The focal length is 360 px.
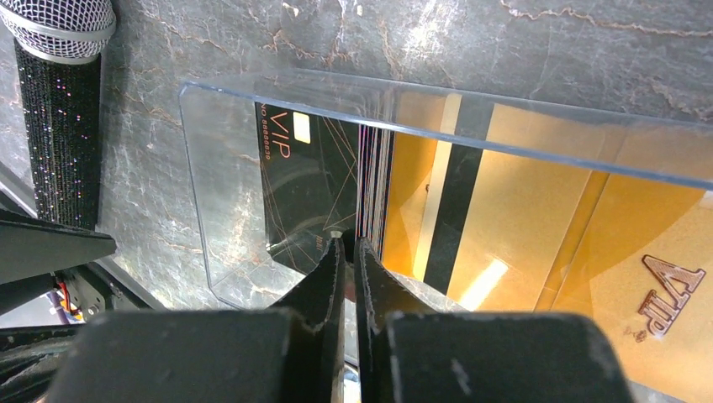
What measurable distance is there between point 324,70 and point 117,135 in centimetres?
18.7

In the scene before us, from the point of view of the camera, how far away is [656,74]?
0.11 meters

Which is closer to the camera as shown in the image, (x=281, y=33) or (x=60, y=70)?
(x=281, y=33)

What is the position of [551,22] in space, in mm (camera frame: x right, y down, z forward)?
(65, -60, 118)

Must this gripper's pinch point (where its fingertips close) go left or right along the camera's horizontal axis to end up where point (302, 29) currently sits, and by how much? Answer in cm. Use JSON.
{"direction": "left", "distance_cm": 2.2}

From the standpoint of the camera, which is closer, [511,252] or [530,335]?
[530,335]

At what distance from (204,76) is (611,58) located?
18.7cm

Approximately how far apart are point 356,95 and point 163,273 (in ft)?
0.83

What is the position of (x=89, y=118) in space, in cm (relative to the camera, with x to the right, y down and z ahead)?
(-17.6, -5.6, 23.9)

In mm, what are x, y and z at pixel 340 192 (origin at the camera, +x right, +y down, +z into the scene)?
(-7, -5, 168)

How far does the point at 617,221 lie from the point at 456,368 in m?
0.12

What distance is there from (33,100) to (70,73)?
0.03 m

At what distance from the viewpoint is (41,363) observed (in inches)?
6.00

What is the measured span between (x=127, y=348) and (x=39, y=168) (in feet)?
0.98

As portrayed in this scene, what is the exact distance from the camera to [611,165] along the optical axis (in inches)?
3.93

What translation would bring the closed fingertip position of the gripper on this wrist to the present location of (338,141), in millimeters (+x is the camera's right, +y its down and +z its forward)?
(-6, -43, 4)

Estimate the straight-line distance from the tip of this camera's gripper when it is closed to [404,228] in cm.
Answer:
3.1

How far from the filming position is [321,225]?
7.26 inches

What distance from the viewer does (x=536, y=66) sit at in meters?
0.12

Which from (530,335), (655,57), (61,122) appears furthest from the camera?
(61,122)

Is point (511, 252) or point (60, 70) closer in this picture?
point (511, 252)

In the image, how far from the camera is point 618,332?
0.14 m

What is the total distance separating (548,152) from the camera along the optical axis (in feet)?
0.36

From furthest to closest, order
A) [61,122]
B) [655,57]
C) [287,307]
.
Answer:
[61,122], [655,57], [287,307]

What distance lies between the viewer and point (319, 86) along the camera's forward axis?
6.13 inches

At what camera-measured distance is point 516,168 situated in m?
0.13

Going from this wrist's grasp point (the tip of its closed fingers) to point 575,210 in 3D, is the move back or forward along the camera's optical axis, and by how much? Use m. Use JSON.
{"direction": "back", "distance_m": 0.022}
